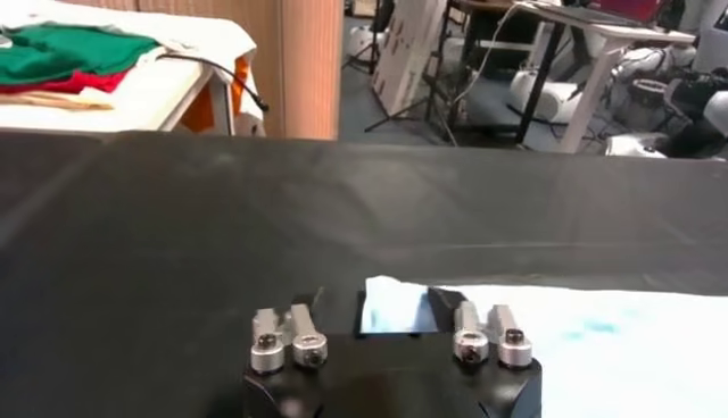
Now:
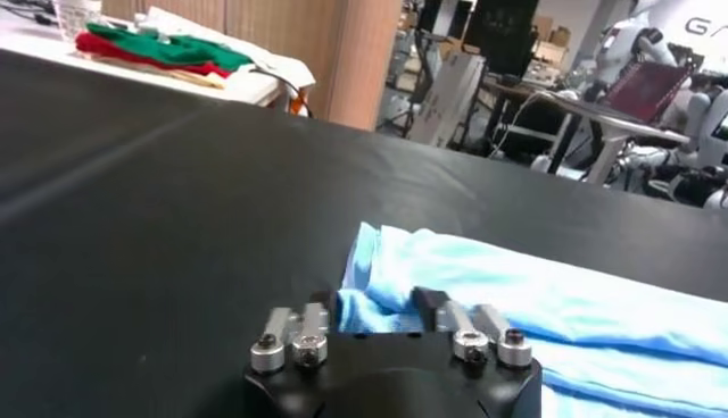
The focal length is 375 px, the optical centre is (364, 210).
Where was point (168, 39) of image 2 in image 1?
[10, 38]
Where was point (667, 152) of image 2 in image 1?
[662, 52]
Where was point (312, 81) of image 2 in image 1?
[252, 45]
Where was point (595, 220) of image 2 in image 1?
[680, 243]
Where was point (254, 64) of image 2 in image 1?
[162, 46]
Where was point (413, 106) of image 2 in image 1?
[376, 36]
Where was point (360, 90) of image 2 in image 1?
[313, 38]
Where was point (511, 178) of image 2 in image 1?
[544, 185]
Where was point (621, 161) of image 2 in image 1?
[614, 71]
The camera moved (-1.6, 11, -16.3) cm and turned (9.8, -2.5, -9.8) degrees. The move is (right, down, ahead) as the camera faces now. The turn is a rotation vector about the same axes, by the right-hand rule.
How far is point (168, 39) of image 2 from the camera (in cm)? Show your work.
In image 1: (10, 38)
Lens distortion: small
Without the rotation = (10, 38) rotated by (-9.8, 2.5, 9.8) degrees = (88, 66)
Shift in x = 88 − 168 = -80 px
Pixels from centre = 88 − 364 = -276 px
Depth = (focal length × move right − pixels from centre × move ahead) / shift = (375 × (-1.6) − (-276) × (-16.3)) / (-80) = (-600 − 4498.8) / (-80) = -5098.8 / (-80) = 63.7 cm
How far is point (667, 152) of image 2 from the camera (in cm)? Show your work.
In image 1: (662, 52)
Lens distortion: small
Without the rotation = (662, 52) rotated by (-9.8, 2.5, 9.8) degrees = (693, 171)
Shift in x = 693 − 667 = 26 px
Pixels from centre = 693 − 364 = 329 px
Depth = (focal length × move right − pixels from centre × move ahead) / shift = (375 × (-1.6) − 329 × (-16.3)) / 26 = (-600 − (-5362.7)) / 26 = 4762.7 / 26 = 183.2 cm
